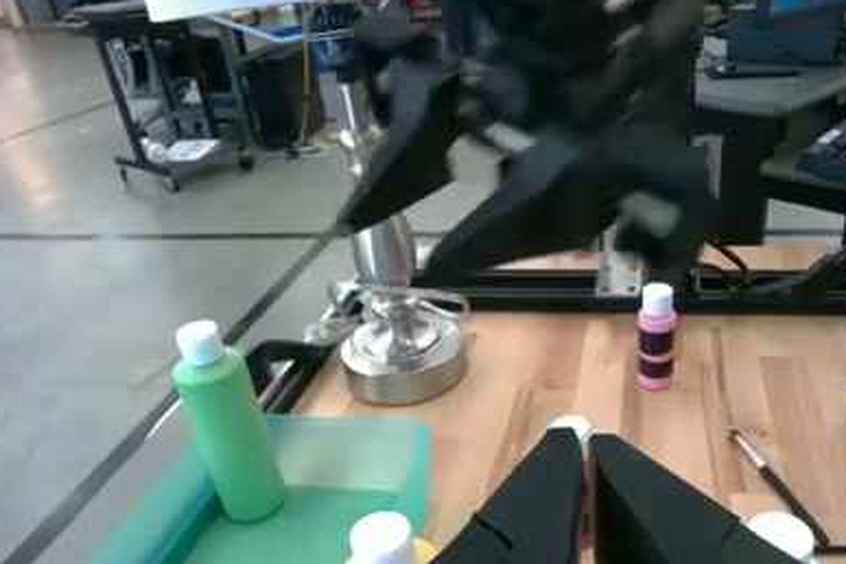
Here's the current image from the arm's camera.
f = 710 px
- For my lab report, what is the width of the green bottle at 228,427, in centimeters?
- about 3.9 centimeters
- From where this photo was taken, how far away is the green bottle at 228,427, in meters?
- about 0.428 meters
